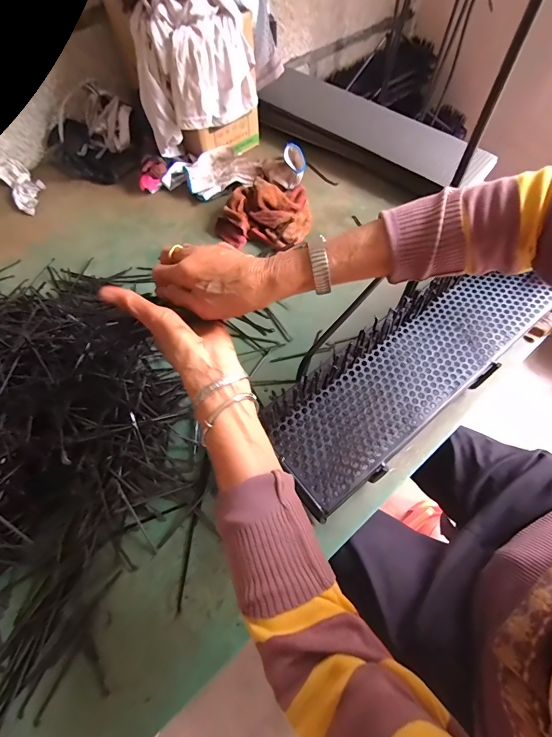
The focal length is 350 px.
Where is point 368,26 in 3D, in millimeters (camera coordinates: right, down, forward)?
(320, -1182, 1198)

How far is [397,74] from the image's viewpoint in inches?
48.59

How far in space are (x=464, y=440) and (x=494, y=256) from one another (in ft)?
1.204

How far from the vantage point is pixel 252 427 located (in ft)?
0.961

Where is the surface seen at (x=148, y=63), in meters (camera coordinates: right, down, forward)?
(-0.234, -0.560, 0.637)

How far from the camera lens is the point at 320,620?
0.767 feet

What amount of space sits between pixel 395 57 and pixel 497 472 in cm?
138.6

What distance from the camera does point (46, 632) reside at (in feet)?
1.280

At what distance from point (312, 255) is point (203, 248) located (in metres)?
0.109

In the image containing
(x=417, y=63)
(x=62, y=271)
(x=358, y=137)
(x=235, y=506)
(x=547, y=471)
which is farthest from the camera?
(x=417, y=63)

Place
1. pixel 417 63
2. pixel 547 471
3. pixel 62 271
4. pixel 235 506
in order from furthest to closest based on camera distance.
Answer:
pixel 417 63 > pixel 62 271 > pixel 547 471 > pixel 235 506

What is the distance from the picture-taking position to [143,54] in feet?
2.109

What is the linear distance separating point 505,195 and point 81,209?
2.607 ft

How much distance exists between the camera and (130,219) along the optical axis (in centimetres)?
74.1

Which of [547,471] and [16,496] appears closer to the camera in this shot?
[16,496]

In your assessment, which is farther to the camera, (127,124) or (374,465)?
(127,124)

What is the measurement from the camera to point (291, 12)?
40.48 inches

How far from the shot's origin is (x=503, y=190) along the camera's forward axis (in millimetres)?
266

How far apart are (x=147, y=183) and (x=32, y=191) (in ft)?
0.848

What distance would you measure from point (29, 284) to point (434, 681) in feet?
2.837

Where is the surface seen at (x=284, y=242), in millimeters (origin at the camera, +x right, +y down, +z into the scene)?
(17, -245, 675)

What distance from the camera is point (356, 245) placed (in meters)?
0.298

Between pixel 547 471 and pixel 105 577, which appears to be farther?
pixel 547 471
